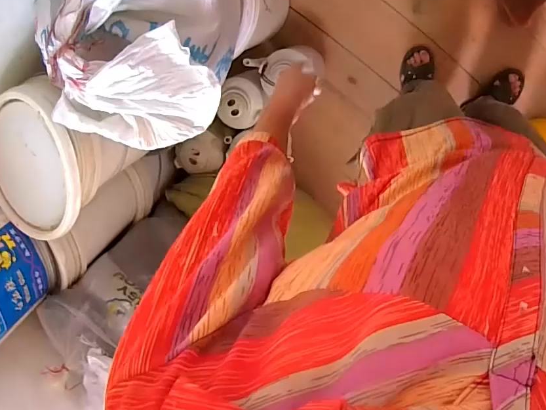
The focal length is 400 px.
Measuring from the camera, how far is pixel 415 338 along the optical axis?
0.168m

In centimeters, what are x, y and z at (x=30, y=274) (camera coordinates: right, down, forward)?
(-59.3, 15.9, 83.6)

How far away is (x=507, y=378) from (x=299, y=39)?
1234 millimetres

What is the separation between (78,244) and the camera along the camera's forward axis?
3.172 ft

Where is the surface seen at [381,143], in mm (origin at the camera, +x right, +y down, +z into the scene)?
(130, -75, 470)

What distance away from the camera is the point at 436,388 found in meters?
0.157

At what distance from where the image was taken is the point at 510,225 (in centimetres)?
25.3

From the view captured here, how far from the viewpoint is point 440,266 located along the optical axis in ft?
0.645

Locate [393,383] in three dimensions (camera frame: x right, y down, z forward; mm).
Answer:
(50, 77, 155)

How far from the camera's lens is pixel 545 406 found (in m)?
0.142

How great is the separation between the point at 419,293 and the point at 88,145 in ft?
2.391

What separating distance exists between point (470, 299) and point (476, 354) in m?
0.031

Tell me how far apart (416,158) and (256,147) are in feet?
0.594

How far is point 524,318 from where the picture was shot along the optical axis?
17.6 cm

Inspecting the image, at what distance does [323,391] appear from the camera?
0.526 feet

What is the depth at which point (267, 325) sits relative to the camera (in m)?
0.199
